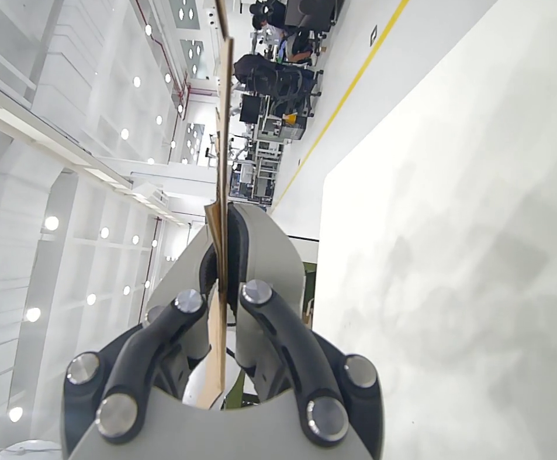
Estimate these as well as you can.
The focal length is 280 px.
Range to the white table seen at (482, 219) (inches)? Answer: 11
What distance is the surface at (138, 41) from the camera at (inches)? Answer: 205
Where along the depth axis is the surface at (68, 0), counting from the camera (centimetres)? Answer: 348
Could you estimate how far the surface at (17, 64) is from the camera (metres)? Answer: 2.97
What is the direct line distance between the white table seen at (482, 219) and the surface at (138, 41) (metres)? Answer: 7.04
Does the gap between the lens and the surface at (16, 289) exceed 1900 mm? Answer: Yes
